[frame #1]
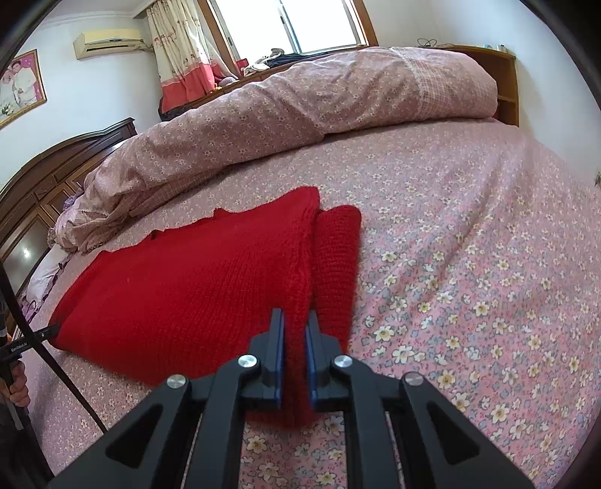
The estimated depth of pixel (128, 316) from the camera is 14.2 centimeters.
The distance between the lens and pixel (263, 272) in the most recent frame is 14.0 centimeters.
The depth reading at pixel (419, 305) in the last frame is 13.0 centimeters.
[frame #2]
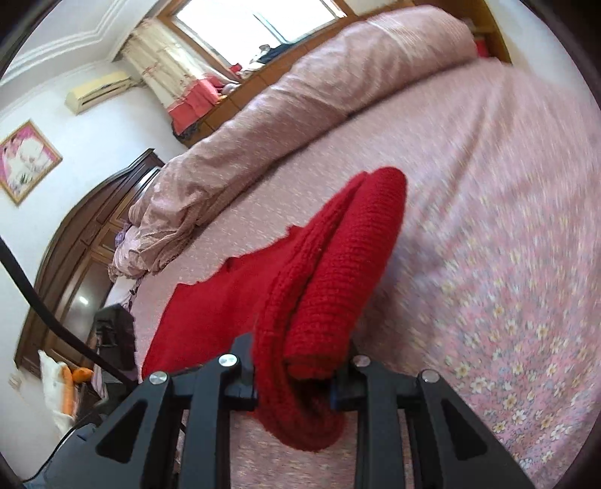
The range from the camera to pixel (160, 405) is 5.4 centimeters.
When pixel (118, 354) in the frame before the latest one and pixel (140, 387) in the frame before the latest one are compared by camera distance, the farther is pixel (140, 387) in the frame before the latest one.
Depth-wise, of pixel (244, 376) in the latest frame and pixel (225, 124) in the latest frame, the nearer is pixel (244, 376) in the latest frame.
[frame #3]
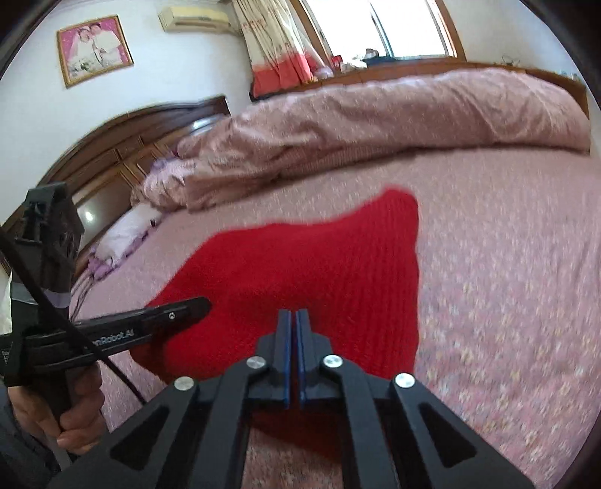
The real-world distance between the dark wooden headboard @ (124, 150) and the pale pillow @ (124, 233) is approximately 74.7 centimeters.
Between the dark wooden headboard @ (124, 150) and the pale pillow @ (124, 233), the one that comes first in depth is the pale pillow.
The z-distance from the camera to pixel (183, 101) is 137.4 centimeters.
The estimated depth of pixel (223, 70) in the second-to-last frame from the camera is 185.5 centimeters.
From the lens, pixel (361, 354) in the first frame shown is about 12.1 centimeters away.
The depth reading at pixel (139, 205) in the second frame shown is 108.3 centimeters.
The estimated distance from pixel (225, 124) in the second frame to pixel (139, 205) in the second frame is 90.9 centimeters.
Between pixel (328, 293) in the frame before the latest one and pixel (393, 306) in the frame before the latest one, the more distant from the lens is pixel (393, 306) in the frame before the latest one.
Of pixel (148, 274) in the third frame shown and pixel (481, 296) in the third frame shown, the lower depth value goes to pixel (481, 296) in the third frame shown.
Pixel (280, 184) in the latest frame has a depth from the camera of 53.5 centimeters.
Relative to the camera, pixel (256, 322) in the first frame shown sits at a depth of 11.7 centimeters.
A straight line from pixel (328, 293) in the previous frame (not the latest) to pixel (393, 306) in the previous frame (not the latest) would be 12.3 centimeters long.
